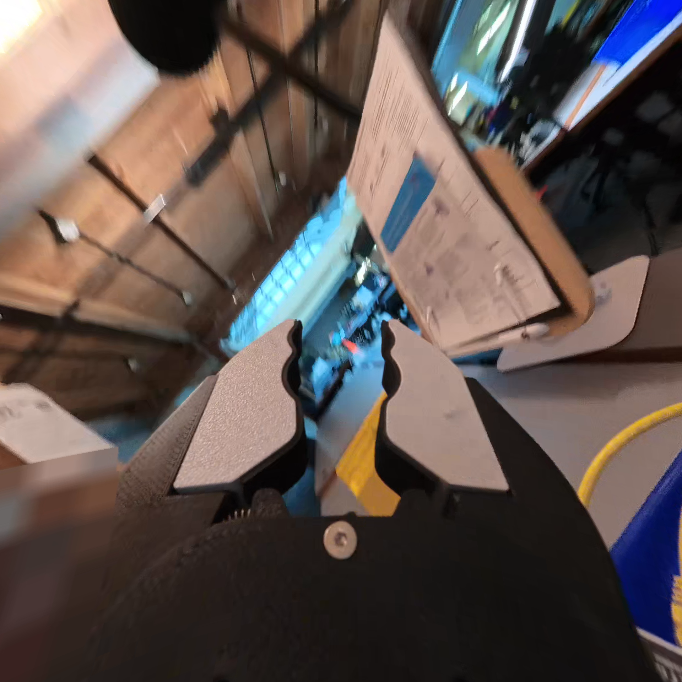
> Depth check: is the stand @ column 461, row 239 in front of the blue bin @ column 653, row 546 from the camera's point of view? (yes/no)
No
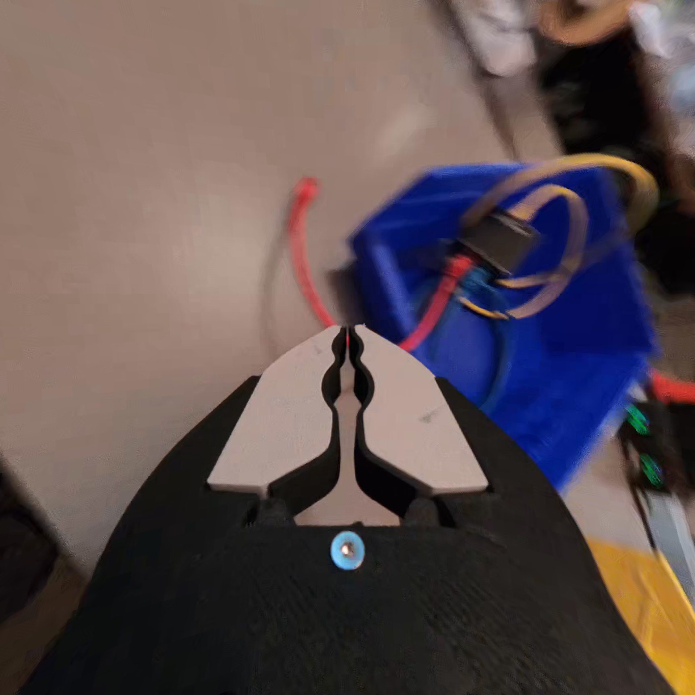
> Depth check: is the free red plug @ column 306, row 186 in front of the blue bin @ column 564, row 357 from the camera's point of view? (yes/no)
Yes
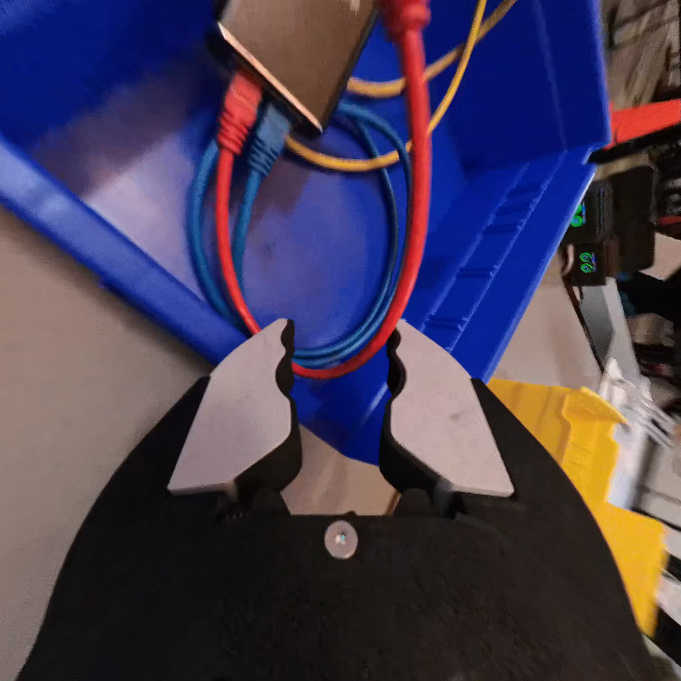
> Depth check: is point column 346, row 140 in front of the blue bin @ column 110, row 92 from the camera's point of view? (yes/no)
No
